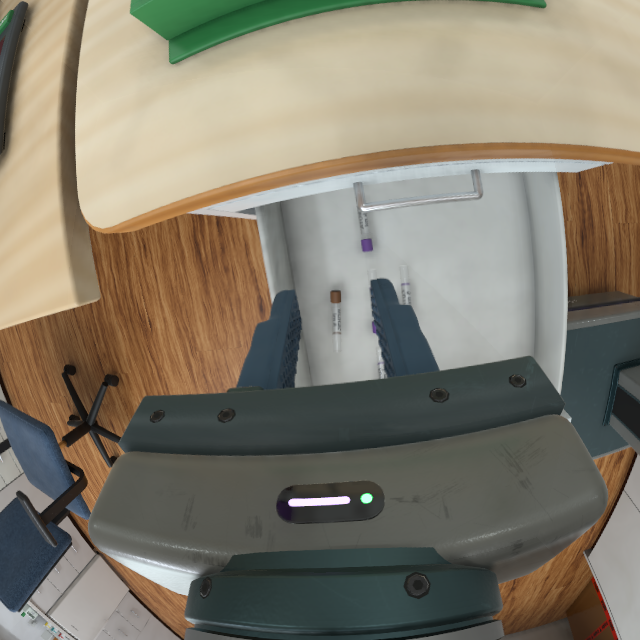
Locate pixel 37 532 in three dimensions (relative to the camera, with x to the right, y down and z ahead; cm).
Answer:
(-107.8, 81.1, 68.7)

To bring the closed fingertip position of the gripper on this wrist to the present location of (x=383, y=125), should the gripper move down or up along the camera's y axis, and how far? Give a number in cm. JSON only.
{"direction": "up", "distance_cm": 7.7}

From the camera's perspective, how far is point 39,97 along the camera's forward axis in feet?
0.485

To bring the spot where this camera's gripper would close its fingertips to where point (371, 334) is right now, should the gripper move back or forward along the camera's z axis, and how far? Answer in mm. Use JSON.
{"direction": "forward", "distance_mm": 320}

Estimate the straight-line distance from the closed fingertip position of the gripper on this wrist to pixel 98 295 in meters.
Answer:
0.182

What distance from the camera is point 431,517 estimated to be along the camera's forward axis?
4.4 centimetres

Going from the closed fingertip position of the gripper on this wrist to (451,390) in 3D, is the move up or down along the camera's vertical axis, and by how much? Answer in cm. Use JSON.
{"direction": "down", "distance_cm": 2.6}

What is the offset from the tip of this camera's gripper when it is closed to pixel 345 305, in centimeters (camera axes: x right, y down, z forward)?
(3.1, -1.2, 31.6)

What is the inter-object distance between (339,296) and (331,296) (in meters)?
0.012

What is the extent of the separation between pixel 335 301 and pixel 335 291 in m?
0.015

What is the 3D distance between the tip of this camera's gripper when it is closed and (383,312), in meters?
0.040

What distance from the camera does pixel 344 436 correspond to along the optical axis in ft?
0.208

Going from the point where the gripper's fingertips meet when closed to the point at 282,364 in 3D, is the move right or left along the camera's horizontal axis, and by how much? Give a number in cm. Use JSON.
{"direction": "left", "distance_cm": 2.1}

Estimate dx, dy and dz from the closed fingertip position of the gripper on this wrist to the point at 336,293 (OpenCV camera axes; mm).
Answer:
(16, -29, 298)

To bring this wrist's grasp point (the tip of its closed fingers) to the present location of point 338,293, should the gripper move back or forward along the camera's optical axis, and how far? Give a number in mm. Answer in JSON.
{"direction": "forward", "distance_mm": 299}

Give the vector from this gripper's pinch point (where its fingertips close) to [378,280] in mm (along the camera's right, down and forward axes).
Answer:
(21, -10, -11)

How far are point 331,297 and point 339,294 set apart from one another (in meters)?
0.013

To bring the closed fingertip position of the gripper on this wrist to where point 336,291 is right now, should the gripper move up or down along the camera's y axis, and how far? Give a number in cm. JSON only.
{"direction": "up", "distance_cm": 3.2}

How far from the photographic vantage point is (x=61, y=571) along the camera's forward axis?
136.4cm

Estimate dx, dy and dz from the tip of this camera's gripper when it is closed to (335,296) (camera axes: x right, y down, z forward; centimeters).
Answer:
(1.5, -2.4, 29.9)
